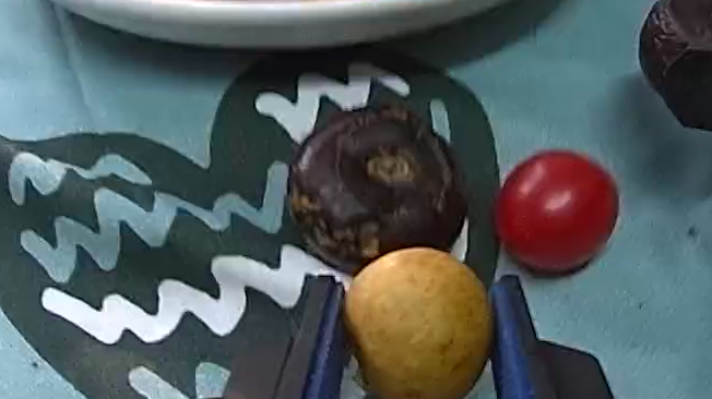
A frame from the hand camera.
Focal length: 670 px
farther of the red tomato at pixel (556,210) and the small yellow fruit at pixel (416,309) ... red tomato
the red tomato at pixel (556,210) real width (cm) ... 3
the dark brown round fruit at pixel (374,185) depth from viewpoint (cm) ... 15
